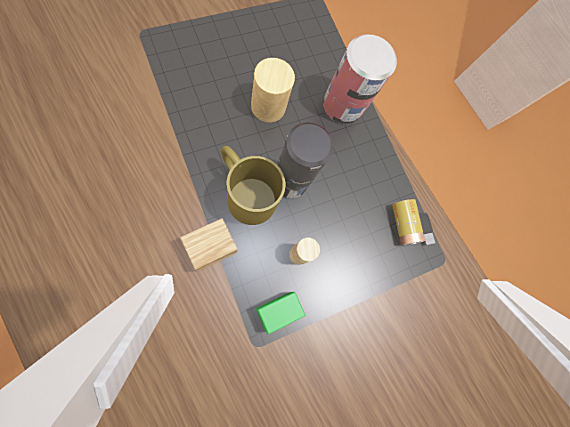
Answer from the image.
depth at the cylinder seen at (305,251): 42.3 cm
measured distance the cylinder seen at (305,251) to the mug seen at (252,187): 12.7 cm
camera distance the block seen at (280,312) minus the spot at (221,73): -10.3 cm
